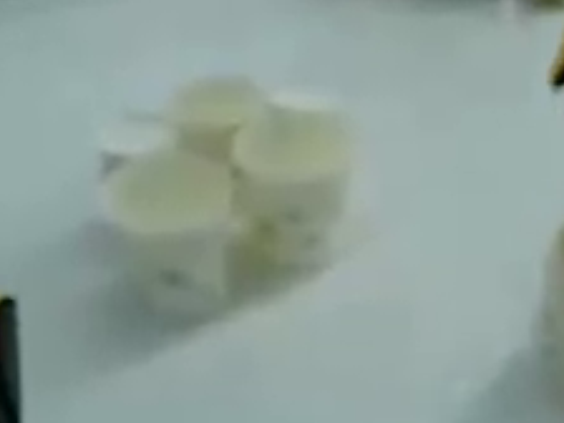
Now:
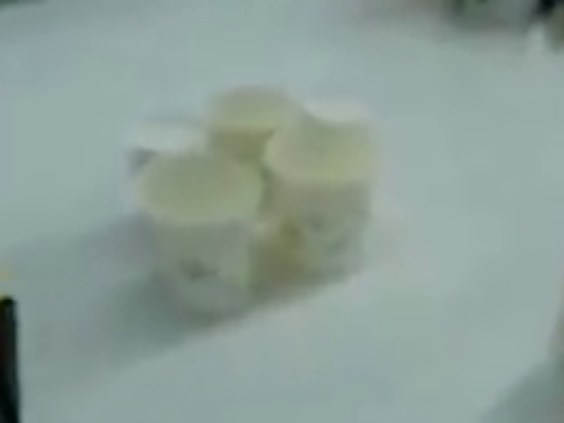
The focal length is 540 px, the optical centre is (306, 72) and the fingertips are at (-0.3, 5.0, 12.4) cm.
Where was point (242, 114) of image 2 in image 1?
[208, 110]
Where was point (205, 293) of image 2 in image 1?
[182, 299]
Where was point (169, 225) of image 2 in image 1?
[140, 235]
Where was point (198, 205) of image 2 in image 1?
[168, 211]
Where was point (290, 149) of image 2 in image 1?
[259, 144]
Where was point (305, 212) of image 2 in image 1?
[279, 207]
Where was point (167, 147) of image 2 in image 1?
[134, 149]
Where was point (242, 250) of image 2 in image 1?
[216, 253]
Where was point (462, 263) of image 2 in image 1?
[440, 249]
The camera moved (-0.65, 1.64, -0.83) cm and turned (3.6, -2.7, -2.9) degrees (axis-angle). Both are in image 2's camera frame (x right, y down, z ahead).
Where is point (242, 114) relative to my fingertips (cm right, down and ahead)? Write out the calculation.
Same point in image 1: (208, 110)
Lens distortion: small
With the camera's turn undone = (208, 110) rotated by (-3.6, 2.7, 2.9) degrees = (231, 139)
Disparity in y = 139 - 114 = 25 px
Pixels from centre = 139 - 72 = 67 px
Depth = (focal length * move down - pixels from centre * move ahead) / disparity = (540 * 1.64 - 67 * (-0.83)) / 25 = (885.6 - (-55.61)) / 25 = 941.21 / 25 = 37.6 cm
Right of the camera = (x - centre x) * depth / focal length = (242 - 306) * 37.6 / 540 = -4.5 cm
Down from the camera = (y - centre y) * depth / focal length = (114 - 72) * 37.6 / 540 = 2.9 cm
Offset = (right, down, depth) - fingertips = (-4.5, 2.9, 37.6) - (-0.3, 5.0, 12.4) = (-4.2, -2.1, 25.2) cm
Between the fingers? no
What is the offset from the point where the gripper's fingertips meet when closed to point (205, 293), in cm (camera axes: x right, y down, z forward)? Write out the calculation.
Same point in image 1: (182, 299)
Lens distortion: large, but it has little effect on this depth
With the camera's turn undone = (182, 299) rotated by (-3.6, 2.7, 2.9) degrees = (193, 331)
Disparity in y = 331 - 293 = 38 px
Pixels from centre = 331 - 72 = 259 px
Depth = (focal length * move down - pixels from centre * move ahead) / disparity = (540 * 1.64 - 259 * (-0.83)) / 38 = (885.6 - (-214.97)) / 38 = 1100.57 / 38 = 29.0 cm
Right of the camera ~ -5.8 cm
Down from the camera ~ 12.7 cm
Offset = (right, down, depth) - fingertips = (-5.8, 12.7, 29.0) - (-0.3, 5.0, 12.4) = (-5.5, 7.7, 16.6) cm
Between the fingers? no
